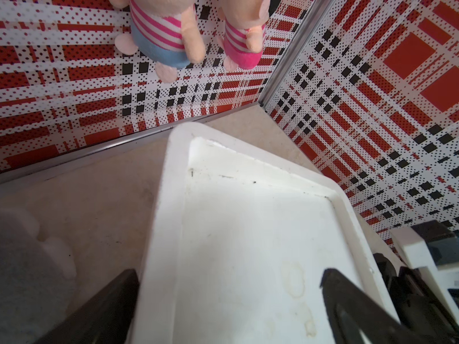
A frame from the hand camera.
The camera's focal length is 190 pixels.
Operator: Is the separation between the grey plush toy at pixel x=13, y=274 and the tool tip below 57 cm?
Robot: Yes.
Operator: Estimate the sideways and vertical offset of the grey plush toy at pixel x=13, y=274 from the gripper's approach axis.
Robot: Left by 20.9 cm, down by 8.0 cm.
